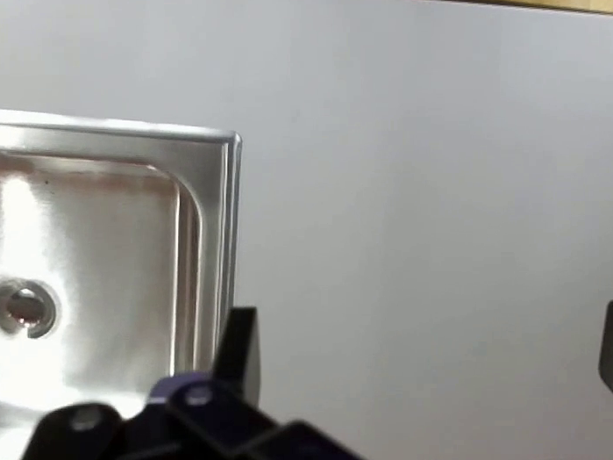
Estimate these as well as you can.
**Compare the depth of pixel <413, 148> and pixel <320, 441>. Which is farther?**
pixel <413, 148>

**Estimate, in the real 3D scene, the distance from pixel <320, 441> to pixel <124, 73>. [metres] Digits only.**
0.49

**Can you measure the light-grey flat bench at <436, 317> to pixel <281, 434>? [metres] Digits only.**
0.48

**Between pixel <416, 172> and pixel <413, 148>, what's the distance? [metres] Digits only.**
0.02

